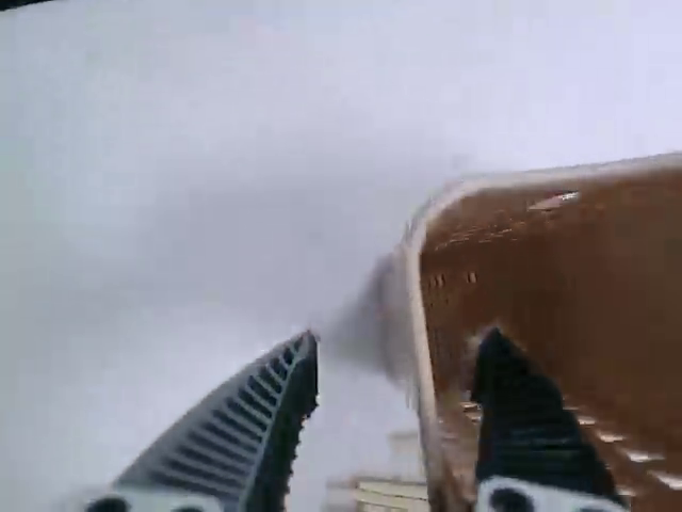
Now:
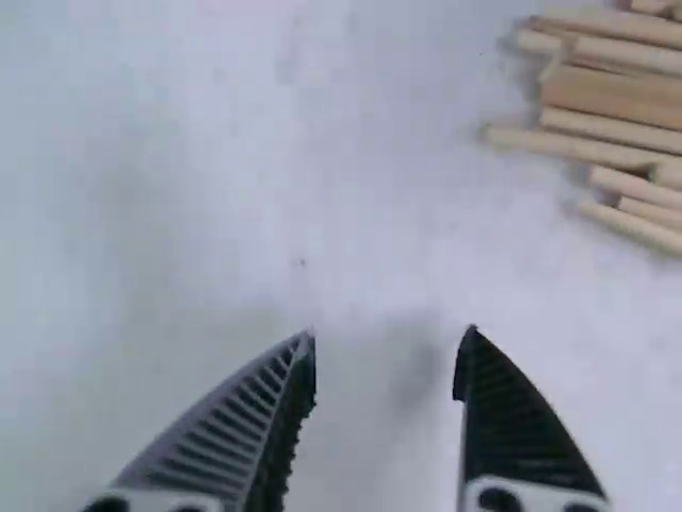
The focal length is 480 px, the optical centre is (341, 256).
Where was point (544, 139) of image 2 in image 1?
out of view
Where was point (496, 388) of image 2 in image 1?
on the gripper
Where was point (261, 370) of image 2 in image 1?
on the gripper
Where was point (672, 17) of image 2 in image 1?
out of view
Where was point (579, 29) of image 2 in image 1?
out of view
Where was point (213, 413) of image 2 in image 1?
on the gripper
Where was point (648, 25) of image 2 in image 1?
out of view
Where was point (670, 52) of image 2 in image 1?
out of view
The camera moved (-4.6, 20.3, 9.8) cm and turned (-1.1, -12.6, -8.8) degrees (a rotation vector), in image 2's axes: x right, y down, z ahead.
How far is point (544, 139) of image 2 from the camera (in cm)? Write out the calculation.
Match in image 1: out of view, so can't triangulate
Depth: about 13.6 cm
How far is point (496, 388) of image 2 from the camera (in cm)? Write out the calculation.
Match in image 1: it moves with the camera, so can't triangulate
Depth: about 10.2 cm
